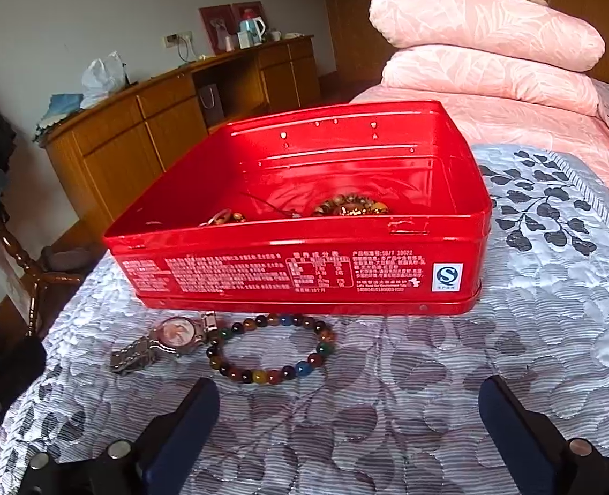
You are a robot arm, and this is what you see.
<question>closest to cam between the point at x=426, y=433 and the wristwatch at x=172, y=339?</question>
<answer>the point at x=426, y=433</answer>
<question>Checking: how far is the red tin at x=306, y=221 from my camera right now, in inches?</question>
<answer>6.1 inches</answer>
<question>Give me the range from the camera to the grey leaf-patterned quilt at x=589, y=349. Give it in inches.</question>
<answer>4.9 inches</answer>
<question>17 inches: is the point at x=226, y=363 farther than that from the camera? Answer yes or no.</question>
<answer>no</answer>
<question>depth from camera for the point at x=523, y=393
Give it in inches.</question>
<answer>4.8 inches</answer>
<question>Please report the distance between the lens and the point at x=355, y=114. Give it in inches.</question>
<answer>13.1 inches</answer>
<question>Report the depth value at the point at x=462, y=272. Give it in inches.</question>
<answer>6.0 inches</answer>
